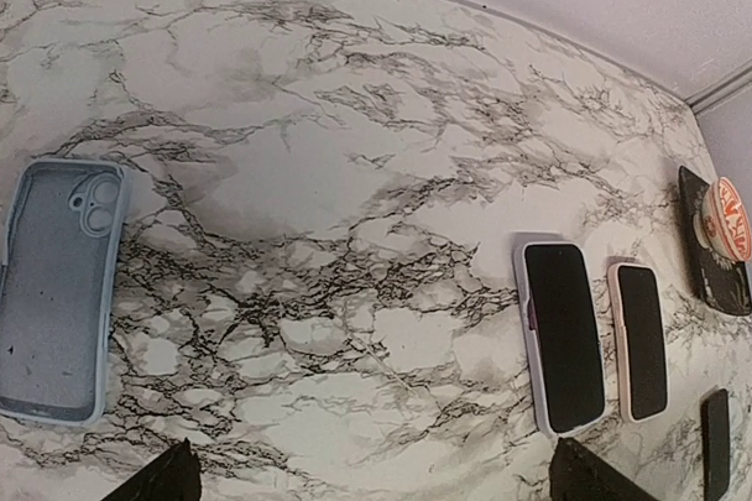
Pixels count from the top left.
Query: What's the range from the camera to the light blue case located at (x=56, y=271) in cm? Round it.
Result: around 19 cm
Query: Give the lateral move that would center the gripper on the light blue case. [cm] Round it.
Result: left 18 cm
